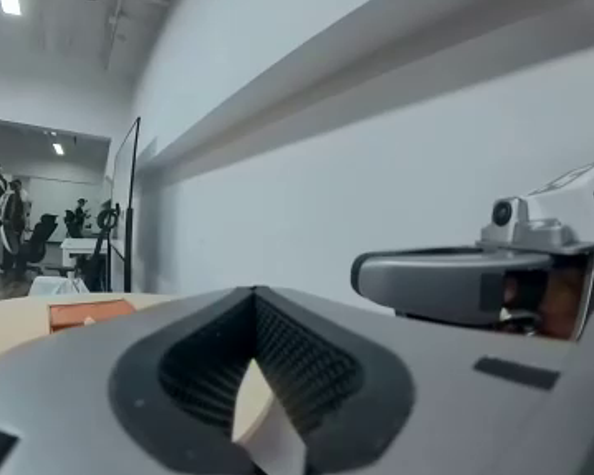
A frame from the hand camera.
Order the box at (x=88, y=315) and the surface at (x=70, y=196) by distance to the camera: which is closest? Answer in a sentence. The box at (x=88, y=315) is closer.
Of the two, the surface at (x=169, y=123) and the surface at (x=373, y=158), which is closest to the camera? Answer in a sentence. That's the surface at (x=373, y=158).
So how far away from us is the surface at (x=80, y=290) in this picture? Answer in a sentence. Its depth is about 133.4 cm.
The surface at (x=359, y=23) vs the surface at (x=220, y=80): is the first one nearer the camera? Yes
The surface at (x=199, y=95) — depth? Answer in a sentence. I'd say 83.6 cm.
